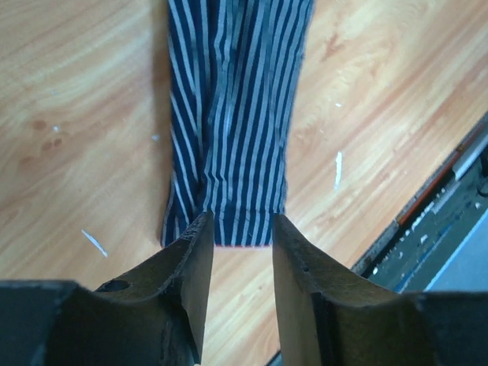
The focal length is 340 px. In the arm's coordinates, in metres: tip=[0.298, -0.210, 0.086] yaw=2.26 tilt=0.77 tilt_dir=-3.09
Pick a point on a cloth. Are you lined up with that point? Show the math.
Cloth: pixel (238, 26)
Going straight down, the gripper lands at: (192, 183)
Offset right in the image ≈ 0.030 m
Offset up in the image ≈ 0.087 m
Image right, in the arm's axes = (cos(yaw), sin(yaw)) = (cos(2.26), sin(2.26)) = (-0.636, 0.772)
Image up, in the arm's axes = (-sin(yaw), cos(yaw)) = (-0.772, -0.636)
Move = offset right × image right + offset up × image up = 0.030 × (-0.636, 0.772) + 0.087 × (-0.772, -0.636) = (-0.086, -0.032) m
New position = tip + move = (0.298, -0.210) + (-0.086, -0.032) = (0.212, -0.242) m
Distance to move = √((-0.086)² + (-0.032)²) = 0.092 m
Lined up (within 0.02 m)? 0.092 ≥ 0.02, so no
